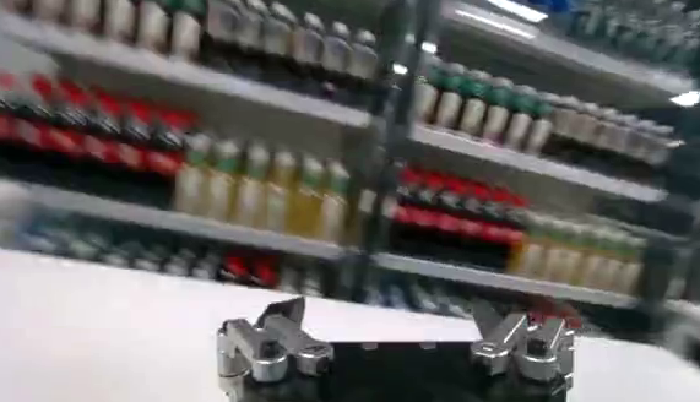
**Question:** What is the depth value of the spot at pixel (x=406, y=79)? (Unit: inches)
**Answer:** 37.6 in

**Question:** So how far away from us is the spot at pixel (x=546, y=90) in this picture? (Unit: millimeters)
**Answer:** 1390 mm

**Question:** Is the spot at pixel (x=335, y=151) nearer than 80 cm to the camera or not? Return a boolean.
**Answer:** False

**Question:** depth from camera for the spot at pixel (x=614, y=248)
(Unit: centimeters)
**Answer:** 125.1 cm

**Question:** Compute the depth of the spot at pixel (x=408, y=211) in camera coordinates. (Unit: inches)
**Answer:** 44.4 in

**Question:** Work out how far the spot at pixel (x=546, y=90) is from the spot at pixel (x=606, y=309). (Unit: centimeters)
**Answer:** 79.5 cm

